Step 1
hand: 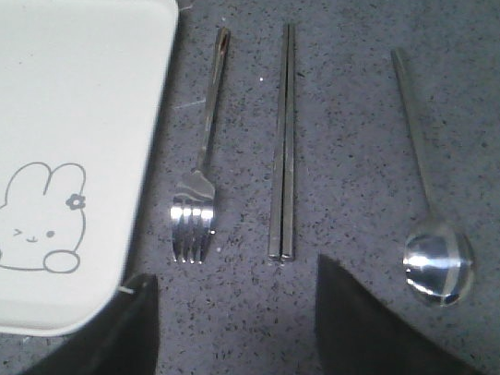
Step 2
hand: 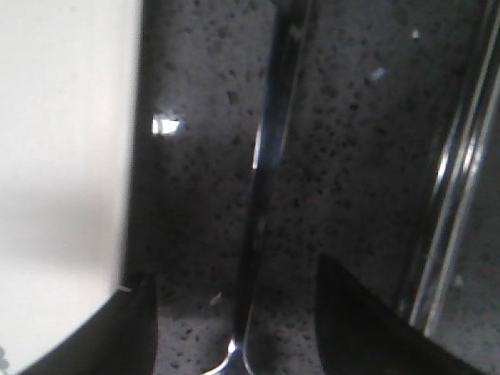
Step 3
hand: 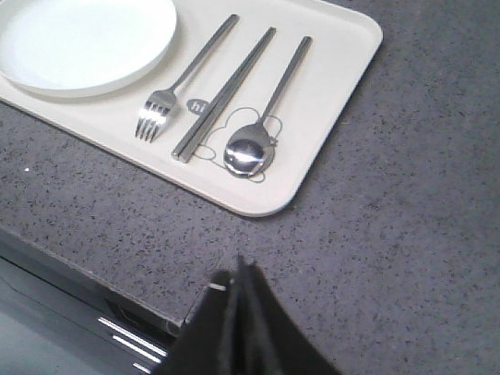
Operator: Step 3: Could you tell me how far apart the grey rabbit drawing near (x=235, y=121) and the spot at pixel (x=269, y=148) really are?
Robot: 4.1 centimetres.
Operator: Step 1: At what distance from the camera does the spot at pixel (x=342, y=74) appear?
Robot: 31.8 centimetres.
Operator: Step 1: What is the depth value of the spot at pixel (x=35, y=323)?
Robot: 23.5 centimetres.
